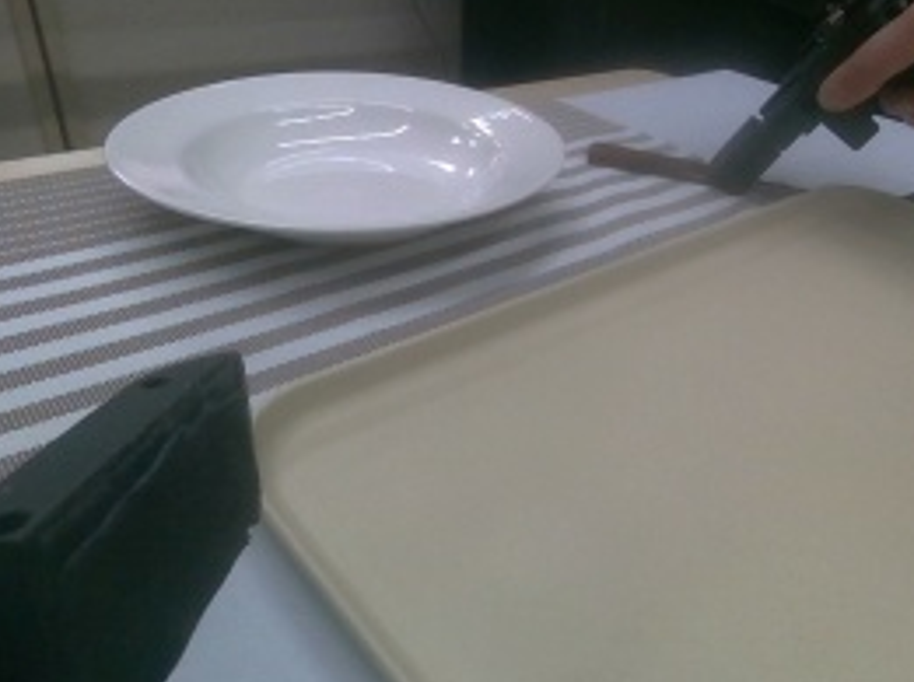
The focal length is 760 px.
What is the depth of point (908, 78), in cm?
37.5
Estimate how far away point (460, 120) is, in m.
0.428
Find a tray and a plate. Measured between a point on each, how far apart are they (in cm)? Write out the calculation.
Tray: pixel (618, 498), depth ≈ 22.4 cm
Plate: pixel (302, 155), depth ≈ 40.7 cm
Gap across the image ≈ 20.7 cm
Depth gap = 40.7 - 22.4 = 18.3 cm
Straight-line distance = √(gap across the image² + depth gap²) = √(20.7² + 18.3²) = 27.6 cm
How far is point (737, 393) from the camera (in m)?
0.274
